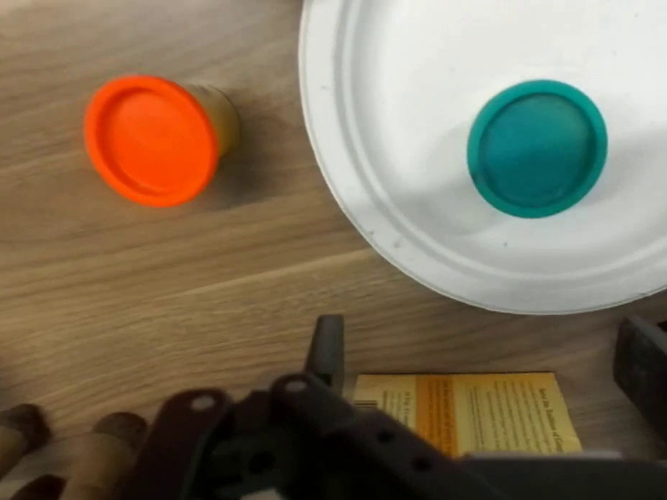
What width must the gripper clear to close on the teal lid at (539, 134) (metres)?

The width across the teal lid at (539, 134) works out to 0.050 meters.

depth of the teal lid at (539, 134)
(in metres)

In this image, the depth of the teal lid at (539, 134) is roughly 0.194 meters.

